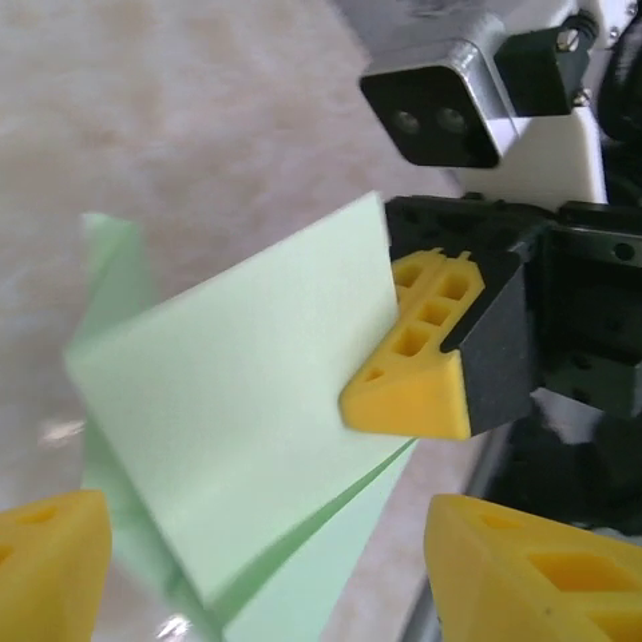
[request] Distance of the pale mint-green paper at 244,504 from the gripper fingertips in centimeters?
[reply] 4.4 cm
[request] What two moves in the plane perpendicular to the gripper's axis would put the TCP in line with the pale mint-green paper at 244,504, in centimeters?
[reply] left: 0.6 cm, down: 2.9 cm
